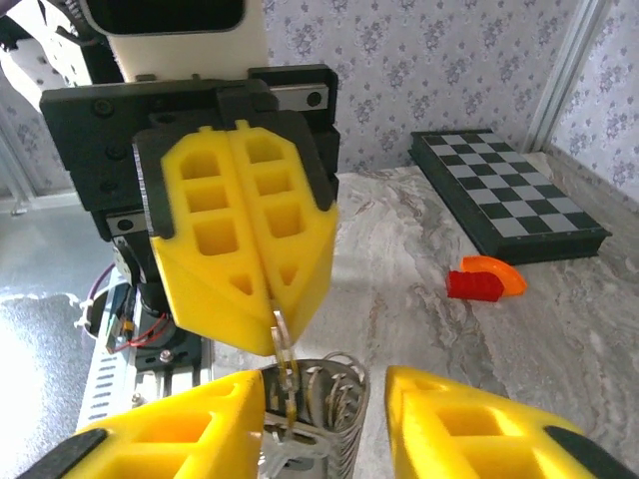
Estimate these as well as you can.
Q1. How far do you reckon the point at <236, 250> is from the point at <572, 112>, in centimeters? Round it.
A1. ~91 cm

Q2. distance from camera to the point at <600, 167>, in centimeters? Round it.
A2. ~75 cm

Q3. which one is more distant the point at <581, 244> or the point at <236, 250>
A3. the point at <581, 244>

Q4. closest to cam between the point at <224, 395> and the point at <572, 112>?
A4. the point at <224, 395>

